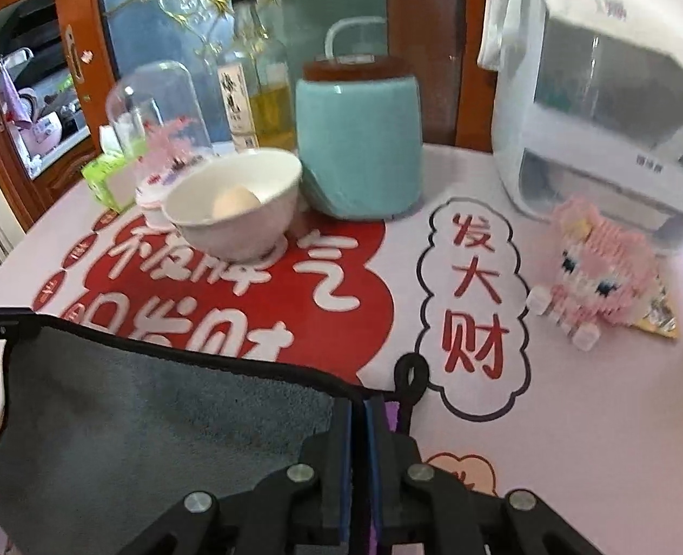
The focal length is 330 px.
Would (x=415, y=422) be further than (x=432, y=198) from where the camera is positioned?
No

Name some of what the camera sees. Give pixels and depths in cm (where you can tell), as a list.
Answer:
- teal canister (359, 146): 23.7 cm
- white appliance (616, 106)
- towel (151, 425): 15.8 cm

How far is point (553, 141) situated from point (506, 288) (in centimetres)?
13.2

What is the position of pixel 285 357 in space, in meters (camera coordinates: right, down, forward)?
(-0.035, 0.049, 0.198)

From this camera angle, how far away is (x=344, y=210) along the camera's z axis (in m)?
0.276

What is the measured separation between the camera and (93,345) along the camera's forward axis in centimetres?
20.3

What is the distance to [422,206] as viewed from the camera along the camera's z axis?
303 mm

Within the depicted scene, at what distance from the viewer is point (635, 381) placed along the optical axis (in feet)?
0.510

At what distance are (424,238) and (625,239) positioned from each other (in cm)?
16.0

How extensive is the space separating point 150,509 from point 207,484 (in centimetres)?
4.1

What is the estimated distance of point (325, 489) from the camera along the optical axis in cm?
6.4

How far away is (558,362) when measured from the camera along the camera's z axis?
176mm

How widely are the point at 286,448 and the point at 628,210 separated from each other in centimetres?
35.4

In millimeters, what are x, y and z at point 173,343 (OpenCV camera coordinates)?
(-121, 44, 212)

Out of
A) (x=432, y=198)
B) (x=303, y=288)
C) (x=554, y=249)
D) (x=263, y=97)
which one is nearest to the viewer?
(x=554, y=249)

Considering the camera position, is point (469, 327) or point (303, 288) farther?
point (303, 288)

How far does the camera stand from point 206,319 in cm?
22.5

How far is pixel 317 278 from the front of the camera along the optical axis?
9.60 inches
